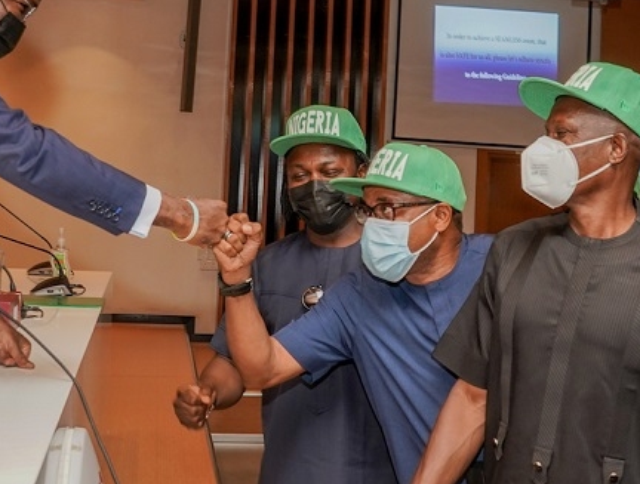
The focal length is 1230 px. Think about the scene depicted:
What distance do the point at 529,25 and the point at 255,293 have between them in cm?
863

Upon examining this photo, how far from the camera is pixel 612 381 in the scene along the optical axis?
2.09 m

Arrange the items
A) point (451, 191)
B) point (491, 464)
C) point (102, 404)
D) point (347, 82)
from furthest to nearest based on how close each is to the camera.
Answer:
point (347, 82) > point (102, 404) > point (451, 191) > point (491, 464)

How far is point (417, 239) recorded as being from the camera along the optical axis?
272cm

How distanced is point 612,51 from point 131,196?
939cm

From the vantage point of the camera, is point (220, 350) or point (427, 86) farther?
point (427, 86)

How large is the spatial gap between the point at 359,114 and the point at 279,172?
0.90m

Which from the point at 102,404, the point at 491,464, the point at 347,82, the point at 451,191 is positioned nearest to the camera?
the point at 491,464

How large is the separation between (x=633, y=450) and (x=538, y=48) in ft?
32.1

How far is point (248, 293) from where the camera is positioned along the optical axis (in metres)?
2.85

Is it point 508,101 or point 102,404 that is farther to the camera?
point 508,101

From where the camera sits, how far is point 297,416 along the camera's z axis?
301cm

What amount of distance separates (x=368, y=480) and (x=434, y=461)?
53cm

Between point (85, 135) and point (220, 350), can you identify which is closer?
point (220, 350)

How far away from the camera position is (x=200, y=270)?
37.7 feet

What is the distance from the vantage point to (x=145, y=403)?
6100 millimetres

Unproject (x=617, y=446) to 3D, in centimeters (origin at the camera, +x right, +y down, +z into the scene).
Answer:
(50, 35, 208)

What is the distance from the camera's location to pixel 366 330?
2.77m

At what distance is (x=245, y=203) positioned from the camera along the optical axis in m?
11.2

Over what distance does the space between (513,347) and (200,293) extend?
9425 millimetres

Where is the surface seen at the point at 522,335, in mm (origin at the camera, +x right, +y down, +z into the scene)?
(363, 168, 2203)

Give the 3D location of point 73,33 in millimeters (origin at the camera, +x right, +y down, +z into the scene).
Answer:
(-2204, -1888, 11348)

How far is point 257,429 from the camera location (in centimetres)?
748
